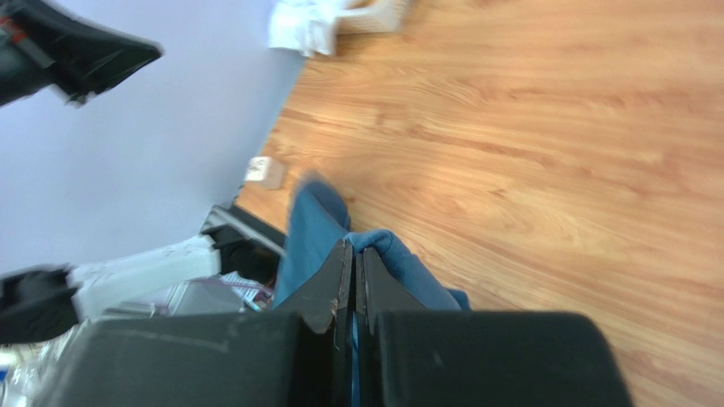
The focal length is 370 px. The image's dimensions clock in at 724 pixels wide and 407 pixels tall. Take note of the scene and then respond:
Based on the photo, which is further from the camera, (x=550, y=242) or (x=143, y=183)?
(x=143, y=183)

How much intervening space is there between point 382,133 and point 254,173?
0.951 ft

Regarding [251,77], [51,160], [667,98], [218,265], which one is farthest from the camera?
[251,77]

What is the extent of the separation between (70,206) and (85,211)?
0.092 ft

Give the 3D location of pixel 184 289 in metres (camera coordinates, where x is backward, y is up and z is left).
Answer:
(-0.790, -0.190, 0.376)

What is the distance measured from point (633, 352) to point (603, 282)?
0.074 meters

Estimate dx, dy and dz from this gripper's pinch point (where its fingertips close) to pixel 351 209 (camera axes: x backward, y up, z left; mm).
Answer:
(-520, 4, 10)

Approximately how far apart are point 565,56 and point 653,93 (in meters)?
0.128

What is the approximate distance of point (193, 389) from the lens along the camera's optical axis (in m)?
0.030

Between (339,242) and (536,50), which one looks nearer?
(339,242)

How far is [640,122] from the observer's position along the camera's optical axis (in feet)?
1.457

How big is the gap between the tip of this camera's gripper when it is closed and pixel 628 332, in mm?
394

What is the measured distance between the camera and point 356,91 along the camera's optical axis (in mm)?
770

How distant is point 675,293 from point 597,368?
0.470 m

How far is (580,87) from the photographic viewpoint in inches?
19.68

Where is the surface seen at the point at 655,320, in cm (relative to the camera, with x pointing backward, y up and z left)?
(-37.6, -12.4, -31.1)

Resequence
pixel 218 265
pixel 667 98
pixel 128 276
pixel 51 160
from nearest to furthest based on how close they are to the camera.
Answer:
pixel 667 98
pixel 128 276
pixel 218 265
pixel 51 160

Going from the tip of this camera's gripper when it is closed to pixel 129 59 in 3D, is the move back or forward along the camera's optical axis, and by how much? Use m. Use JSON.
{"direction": "forward", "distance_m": 0.249}

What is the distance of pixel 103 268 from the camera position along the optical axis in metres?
0.521

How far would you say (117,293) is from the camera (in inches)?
20.38

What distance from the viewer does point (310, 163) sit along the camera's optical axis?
78.0cm

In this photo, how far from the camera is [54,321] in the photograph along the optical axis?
0.460 metres

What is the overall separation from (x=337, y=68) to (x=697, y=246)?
0.703m

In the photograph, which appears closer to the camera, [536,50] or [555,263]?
[555,263]

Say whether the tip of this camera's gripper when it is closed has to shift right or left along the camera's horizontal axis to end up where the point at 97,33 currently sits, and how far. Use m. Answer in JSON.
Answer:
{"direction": "left", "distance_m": 0.268}

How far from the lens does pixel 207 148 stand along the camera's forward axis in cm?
89.6

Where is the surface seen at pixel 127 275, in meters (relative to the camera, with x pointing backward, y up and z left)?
(-0.522, -0.105, 0.331)
